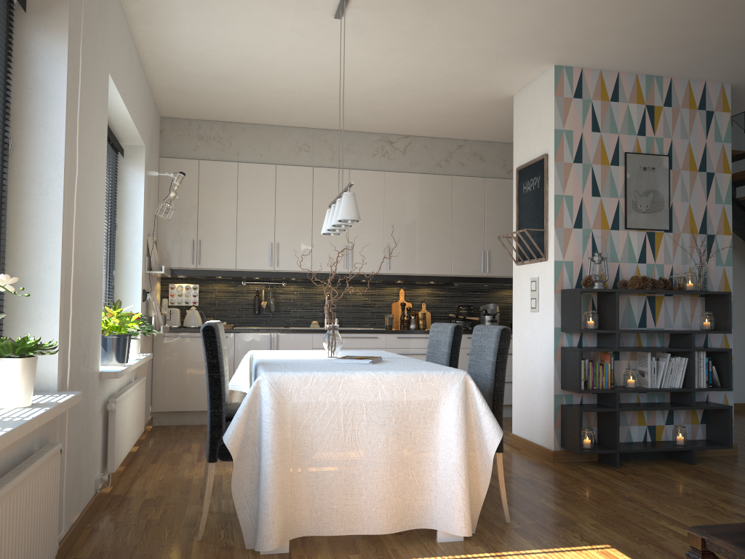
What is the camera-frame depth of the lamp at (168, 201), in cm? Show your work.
Opposite edges: (171, 173), (169, 219)
Physical size across the view ≈ 36.7 cm
Size in pixels = sqrt((171 - 169)^2 + (219 - 173)^2) = 46 px
Focal length ≈ 650 px
Depth = focal length * physical size / size in pixels = 650 * 36.7 / 46 = 518.6 cm
